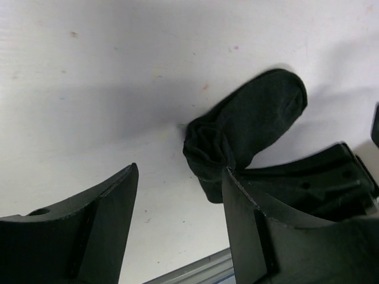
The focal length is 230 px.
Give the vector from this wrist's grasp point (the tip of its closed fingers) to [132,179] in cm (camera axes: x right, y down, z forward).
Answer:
(-2.7, 0.3, -1.0)

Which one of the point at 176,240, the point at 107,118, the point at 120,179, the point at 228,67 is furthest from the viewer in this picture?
the point at 176,240

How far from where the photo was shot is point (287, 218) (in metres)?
0.07

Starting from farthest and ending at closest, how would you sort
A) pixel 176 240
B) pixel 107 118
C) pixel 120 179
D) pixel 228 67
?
pixel 176 240, pixel 228 67, pixel 107 118, pixel 120 179

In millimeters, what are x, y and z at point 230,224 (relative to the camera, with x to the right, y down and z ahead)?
(22, 43, 126)

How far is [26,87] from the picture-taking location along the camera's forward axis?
0.14 metres

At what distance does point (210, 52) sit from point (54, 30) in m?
0.11

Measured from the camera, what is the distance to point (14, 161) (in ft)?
0.51

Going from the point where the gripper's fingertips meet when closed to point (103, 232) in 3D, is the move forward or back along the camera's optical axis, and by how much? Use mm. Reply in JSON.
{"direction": "back", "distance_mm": 55}

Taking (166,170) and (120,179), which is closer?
(120,179)

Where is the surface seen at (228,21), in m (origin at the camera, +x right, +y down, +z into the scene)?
(0.031, -0.095, 0.182)

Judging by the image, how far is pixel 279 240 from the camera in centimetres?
5.7

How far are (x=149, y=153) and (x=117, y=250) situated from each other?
0.10m

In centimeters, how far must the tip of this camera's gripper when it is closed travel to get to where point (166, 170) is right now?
7.6

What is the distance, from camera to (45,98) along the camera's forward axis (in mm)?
146

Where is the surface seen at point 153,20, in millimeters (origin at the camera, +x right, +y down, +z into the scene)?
(-23, -81, 155)

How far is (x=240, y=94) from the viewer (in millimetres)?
219

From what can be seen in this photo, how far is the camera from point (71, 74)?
5.76 inches

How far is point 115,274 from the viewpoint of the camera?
0.364 ft

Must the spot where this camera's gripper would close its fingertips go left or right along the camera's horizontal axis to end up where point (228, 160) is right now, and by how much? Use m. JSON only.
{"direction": "right", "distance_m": 0.040}

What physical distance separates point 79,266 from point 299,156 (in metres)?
0.32

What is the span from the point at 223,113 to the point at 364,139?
0.34m

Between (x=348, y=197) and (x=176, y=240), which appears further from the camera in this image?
(x=176, y=240)

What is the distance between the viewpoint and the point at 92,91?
0.16 m

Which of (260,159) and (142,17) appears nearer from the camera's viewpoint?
(142,17)

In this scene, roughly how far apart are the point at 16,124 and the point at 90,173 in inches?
2.43

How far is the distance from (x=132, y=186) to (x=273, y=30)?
17.8 centimetres
